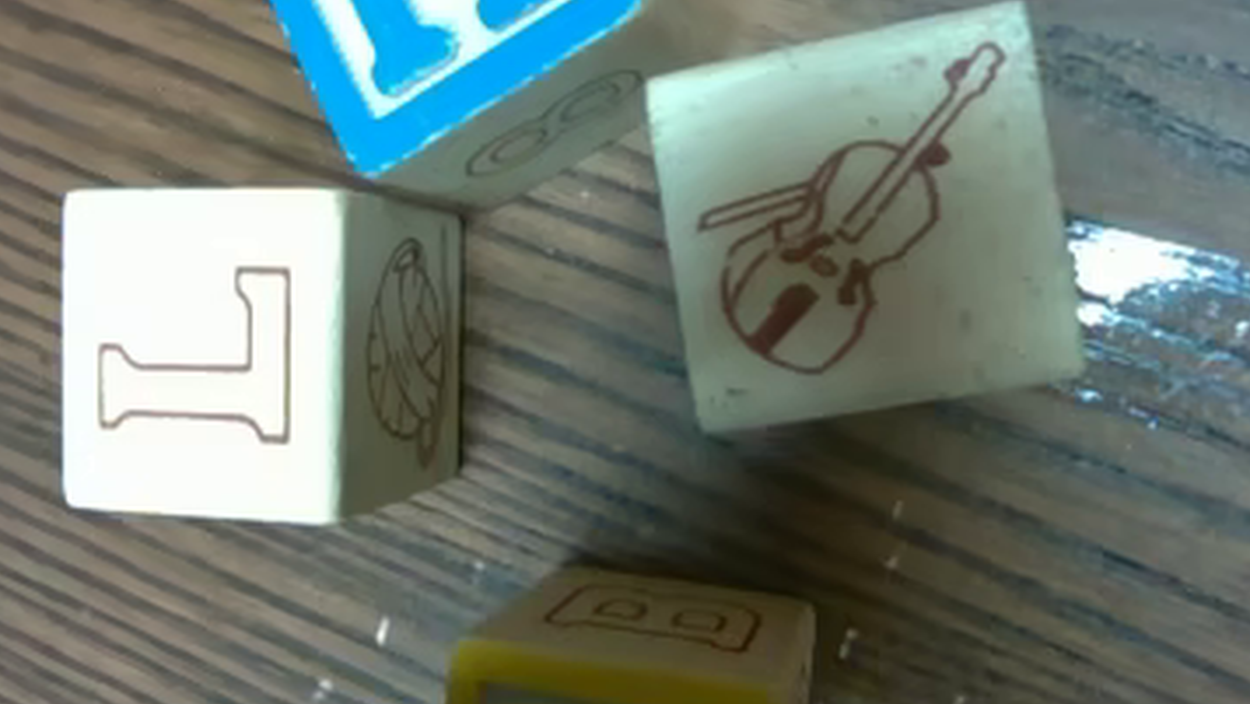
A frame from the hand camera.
required jaw opening for the violin cube at (852,148) (centimetres)	3.0
the violin cube at (852,148) distance to camera (centimetres)	8.9
